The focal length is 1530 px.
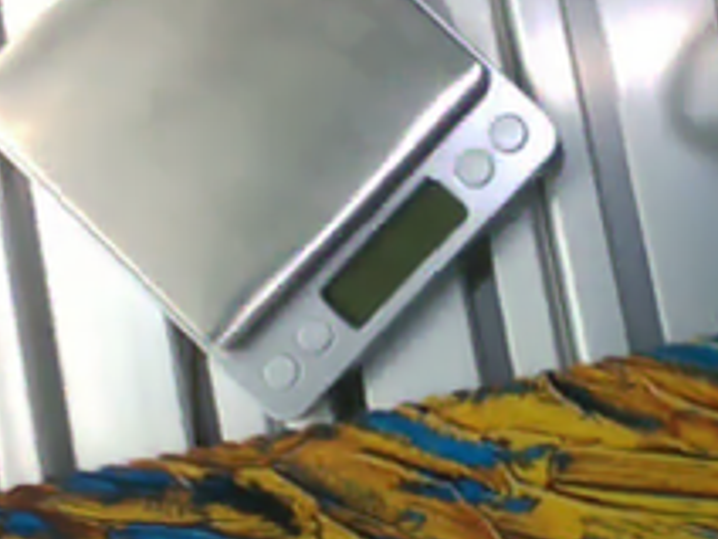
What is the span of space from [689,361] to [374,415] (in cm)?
8.2

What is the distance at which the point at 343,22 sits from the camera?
1.288 feet

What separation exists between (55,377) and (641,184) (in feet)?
0.532

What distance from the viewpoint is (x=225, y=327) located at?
0.390 m

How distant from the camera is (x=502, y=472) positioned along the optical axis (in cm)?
38.5

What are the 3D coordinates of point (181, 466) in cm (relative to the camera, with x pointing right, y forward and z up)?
(-4.6, 40.0, -5.1)

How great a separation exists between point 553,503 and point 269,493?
2.89 inches

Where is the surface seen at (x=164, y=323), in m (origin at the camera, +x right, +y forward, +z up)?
(-0.051, 0.409, -0.014)

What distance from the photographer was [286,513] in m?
0.395

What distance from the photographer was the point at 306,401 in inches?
15.27

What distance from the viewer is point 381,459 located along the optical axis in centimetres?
39.2

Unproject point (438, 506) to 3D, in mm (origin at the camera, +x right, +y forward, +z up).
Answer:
(20, 388, -60)

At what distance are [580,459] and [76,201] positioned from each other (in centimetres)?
14.5

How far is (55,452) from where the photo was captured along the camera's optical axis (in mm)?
410

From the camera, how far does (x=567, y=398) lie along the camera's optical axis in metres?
0.384

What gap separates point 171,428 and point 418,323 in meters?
0.070

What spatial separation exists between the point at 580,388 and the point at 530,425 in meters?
0.016

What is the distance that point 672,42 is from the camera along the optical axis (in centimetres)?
39.3
